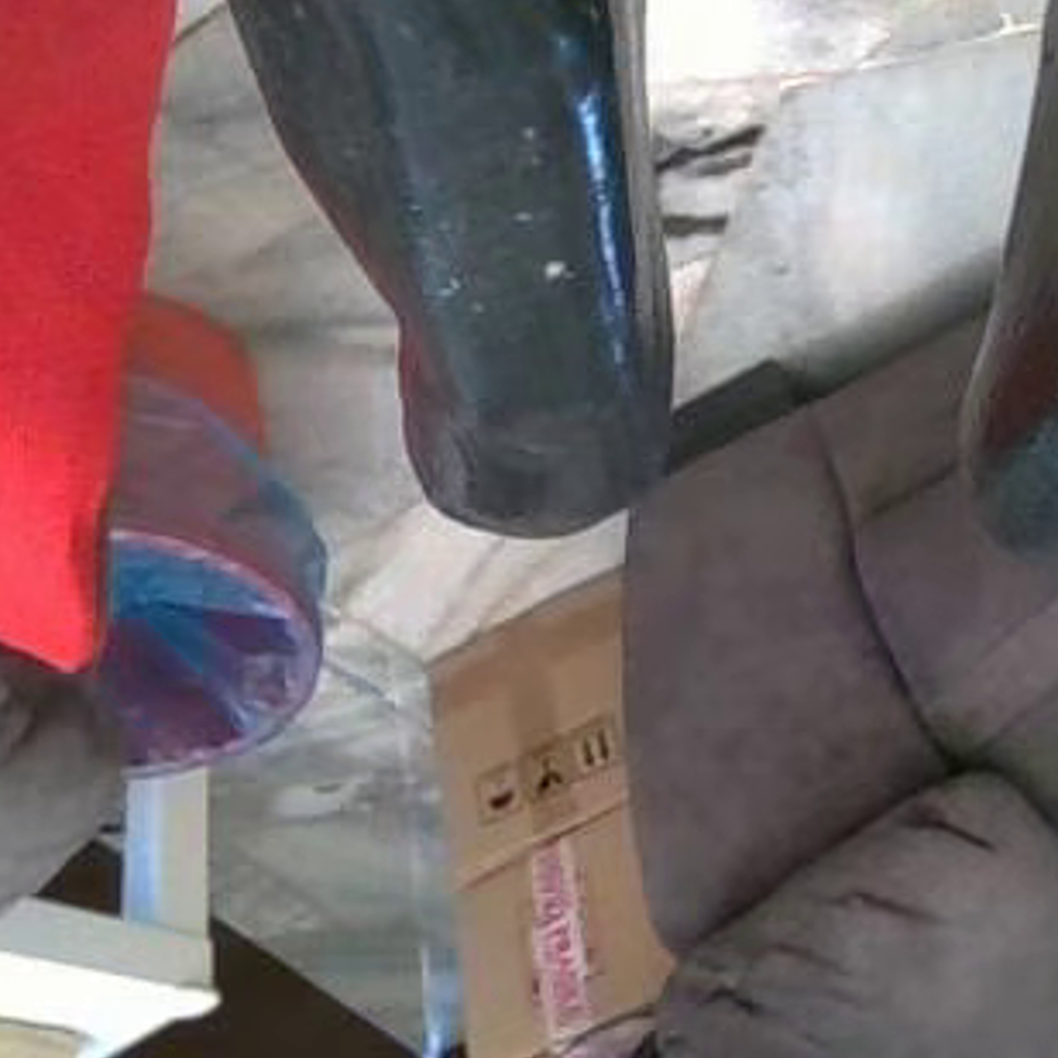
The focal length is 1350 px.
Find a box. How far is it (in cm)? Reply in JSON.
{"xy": [565, 956], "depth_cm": 113.8}
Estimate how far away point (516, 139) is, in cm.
5.9
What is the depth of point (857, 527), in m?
0.983
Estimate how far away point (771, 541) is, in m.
1.005
